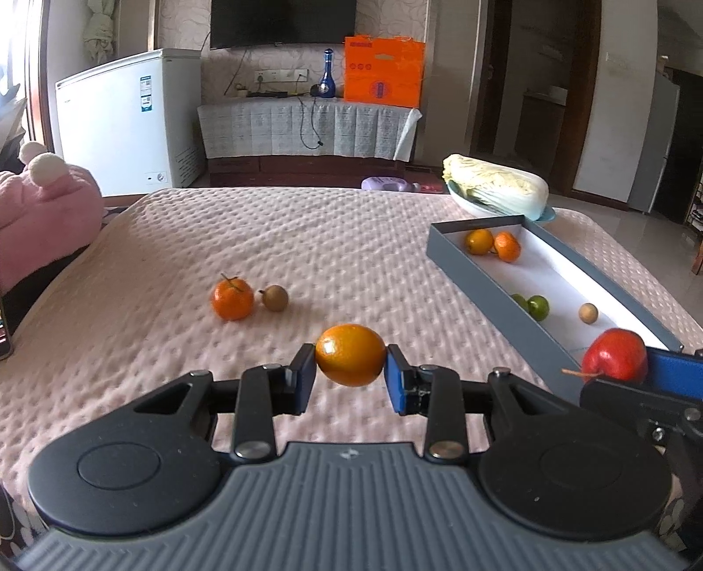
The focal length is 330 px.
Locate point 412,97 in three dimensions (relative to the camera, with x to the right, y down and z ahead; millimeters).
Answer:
(323, -937, 1529)

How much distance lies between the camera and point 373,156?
1.730m

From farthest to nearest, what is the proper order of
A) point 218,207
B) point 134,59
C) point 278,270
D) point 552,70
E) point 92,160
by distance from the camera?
point 552,70 → point 92,160 → point 134,59 → point 218,207 → point 278,270

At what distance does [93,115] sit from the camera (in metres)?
1.225

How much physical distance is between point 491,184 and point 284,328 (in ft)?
1.363

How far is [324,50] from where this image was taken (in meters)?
1.690

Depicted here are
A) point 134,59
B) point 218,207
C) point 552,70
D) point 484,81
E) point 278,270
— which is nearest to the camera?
point 278,270

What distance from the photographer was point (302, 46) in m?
1.683

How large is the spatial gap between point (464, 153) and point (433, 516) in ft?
7.740

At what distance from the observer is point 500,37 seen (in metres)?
2.432

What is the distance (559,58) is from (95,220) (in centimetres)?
406.0

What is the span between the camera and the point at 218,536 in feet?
0.117

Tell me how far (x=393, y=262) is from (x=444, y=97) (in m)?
1.954

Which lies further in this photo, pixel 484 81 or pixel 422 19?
pixel 484 81

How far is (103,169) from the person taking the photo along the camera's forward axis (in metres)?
1.427

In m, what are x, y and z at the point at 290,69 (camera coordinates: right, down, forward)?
(-0.389, -1.318, 1.772)

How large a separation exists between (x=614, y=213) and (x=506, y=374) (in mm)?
3200

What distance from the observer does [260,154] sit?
67.45 inches

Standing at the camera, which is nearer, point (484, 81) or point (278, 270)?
point (278, 270)

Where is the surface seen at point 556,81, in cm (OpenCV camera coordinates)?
(224.6, -213.1, 259.3)

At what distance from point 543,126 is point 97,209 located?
3.475 meters

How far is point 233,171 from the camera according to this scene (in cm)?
176.4

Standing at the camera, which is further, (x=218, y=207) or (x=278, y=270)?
(x=218, y=207)
